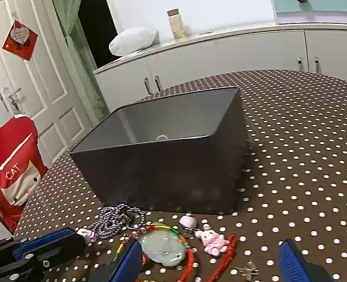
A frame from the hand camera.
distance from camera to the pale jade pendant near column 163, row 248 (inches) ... 5.8
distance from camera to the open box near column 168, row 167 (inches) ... 6.3
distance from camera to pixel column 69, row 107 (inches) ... 82.9
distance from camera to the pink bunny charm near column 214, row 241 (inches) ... 5.7
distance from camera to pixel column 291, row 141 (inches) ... 8.5
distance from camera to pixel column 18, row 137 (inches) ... 35.4
